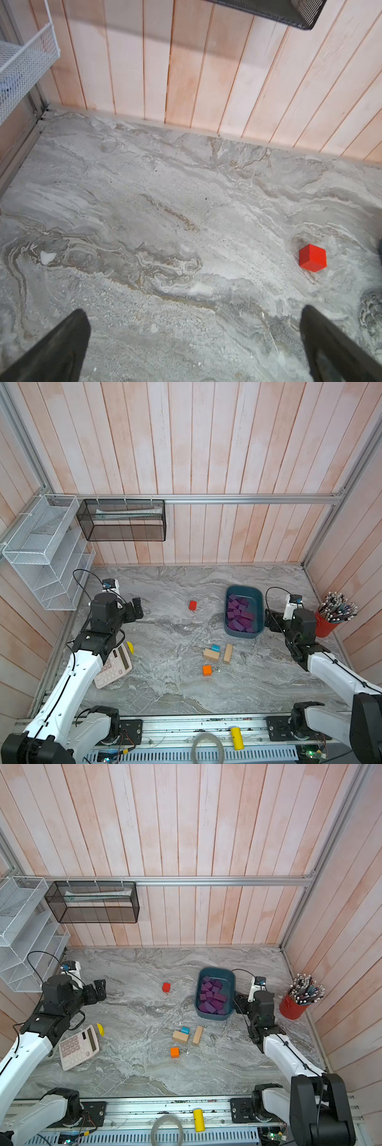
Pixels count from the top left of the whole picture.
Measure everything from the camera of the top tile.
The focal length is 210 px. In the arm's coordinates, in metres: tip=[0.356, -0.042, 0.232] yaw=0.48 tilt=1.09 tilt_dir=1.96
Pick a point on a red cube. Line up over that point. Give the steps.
Red cube: pixel (312, 258)
Going straight down, the gripper lands at: (165, 343)
Gap right in the image ≈ 0.224 m
Gap up in the image ≈ 0.105 m
Image right, in the arm's axes = (cos(yaw), sin(yaw)) = (cos(0.48), sin(0.48)) = (0.887, 0.462)
Image up, in the arm's axes = (-sin(yaw), cos(yaw)) = (-0.462, 0.887)
Move = gap right × image right + gap up × image up = 0.224 × (0.887, 0.462) + 0.105 × (-0.462, 0.887) = (0.150, 0.197) m
New position = tip + move = (0.356, -0.042) + (0.150, 0.197) = (0.506, 0.155) m
Length of the move = √(0.150² + 0.197²) = 0.248 m
Lined up already (within 0.02 m)? 0.248 ≥ 0.02, so no
